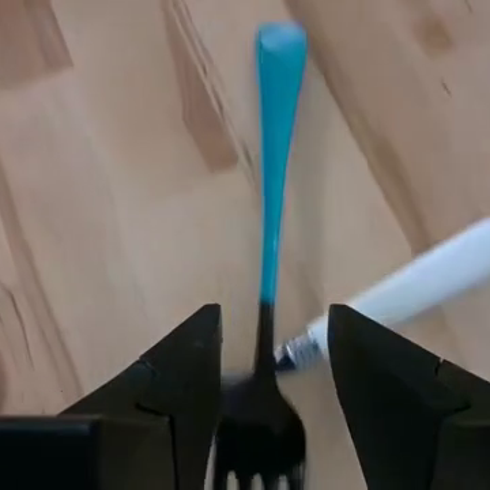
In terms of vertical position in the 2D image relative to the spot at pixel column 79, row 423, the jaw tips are further up.
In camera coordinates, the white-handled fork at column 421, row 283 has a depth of 14.5 cm.
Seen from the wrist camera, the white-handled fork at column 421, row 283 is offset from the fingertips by 5.0 cm to the right.
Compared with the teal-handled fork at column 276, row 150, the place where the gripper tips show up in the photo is lower.
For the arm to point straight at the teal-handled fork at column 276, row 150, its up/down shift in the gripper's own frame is 3.5 cm up.
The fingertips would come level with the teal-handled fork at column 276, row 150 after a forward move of 6.1 cm.
